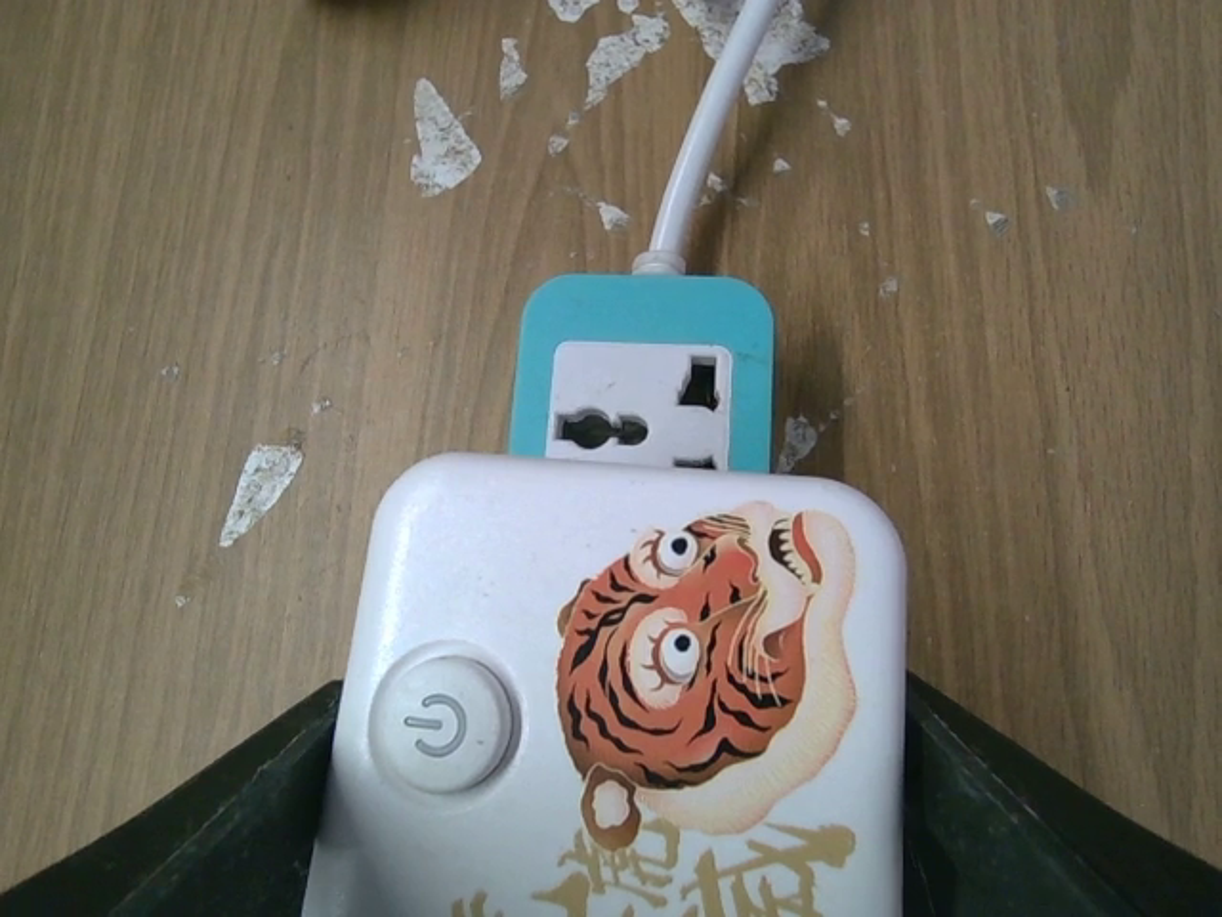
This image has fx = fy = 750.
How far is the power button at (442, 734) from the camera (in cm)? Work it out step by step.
Physical size ≈ 1.2 cm
Edge pixels: (442, 658), (442, 791)
Size in pixels = 791 - 658 = 133 px
Depth = focal length · physical size / size in pixels = 750 · 1.2 / 133 = 6.8 cm
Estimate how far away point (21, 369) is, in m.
0.191
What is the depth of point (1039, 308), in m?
0.165
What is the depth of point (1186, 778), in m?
0.144
